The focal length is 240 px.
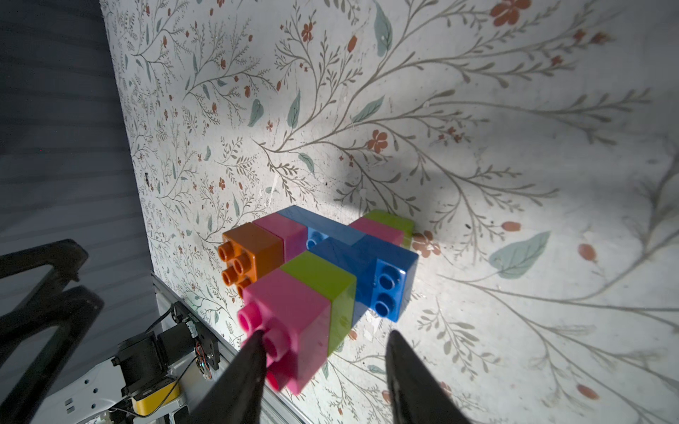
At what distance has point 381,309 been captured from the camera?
12.0 cm

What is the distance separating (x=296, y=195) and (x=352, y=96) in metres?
0.10

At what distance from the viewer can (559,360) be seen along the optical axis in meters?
0.13

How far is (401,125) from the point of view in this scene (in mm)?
161

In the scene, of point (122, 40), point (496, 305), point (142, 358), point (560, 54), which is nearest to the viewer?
point (560, 54)

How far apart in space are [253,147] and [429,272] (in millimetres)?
217

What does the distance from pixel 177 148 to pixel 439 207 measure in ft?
1.41

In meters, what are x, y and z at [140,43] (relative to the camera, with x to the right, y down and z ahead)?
(-0.341, -0.276, 0.427)

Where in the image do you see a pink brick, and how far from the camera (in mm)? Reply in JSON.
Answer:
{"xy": [293, 316], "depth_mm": 88}

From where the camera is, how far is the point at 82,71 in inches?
21.26

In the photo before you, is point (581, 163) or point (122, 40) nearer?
point (581, 163)

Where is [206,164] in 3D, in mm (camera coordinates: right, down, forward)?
(-181, -60, 350)

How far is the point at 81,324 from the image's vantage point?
0.11 meters

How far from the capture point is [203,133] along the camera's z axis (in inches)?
13.35

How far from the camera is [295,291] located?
9.8 cm

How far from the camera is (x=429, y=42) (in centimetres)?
14.2

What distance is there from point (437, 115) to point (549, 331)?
0.426ft

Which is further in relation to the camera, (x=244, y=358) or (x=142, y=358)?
(x=142, y=358)
